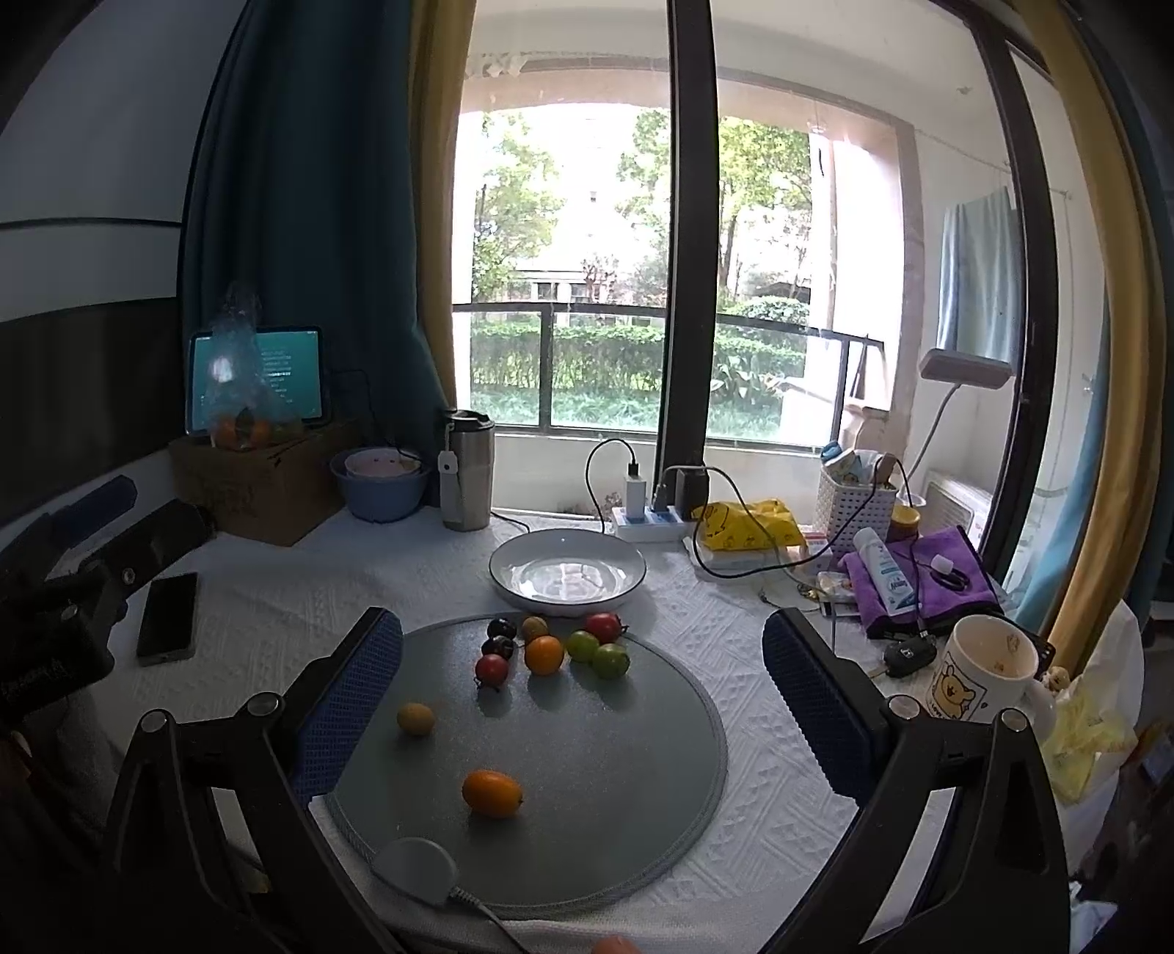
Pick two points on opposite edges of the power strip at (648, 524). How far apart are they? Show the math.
Real span ≈ 11.0 cm
Endpoints: (613, 525), (690, 523)
Span in pixels = √((690 - 613)² + (525 - 523)²) = 77 px
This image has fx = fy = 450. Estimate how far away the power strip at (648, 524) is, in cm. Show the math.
Depth = focal length × real span / span in pixels = 450 × 11.0 / 77 = 64.3 cm
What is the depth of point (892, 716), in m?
0.060
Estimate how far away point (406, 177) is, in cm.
46.7
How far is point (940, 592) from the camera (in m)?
0.377
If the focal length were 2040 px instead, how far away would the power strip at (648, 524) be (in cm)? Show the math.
Depth = focal length × real span / span in pixels = 2040 × 11.0 / 77 = 291.4 cm
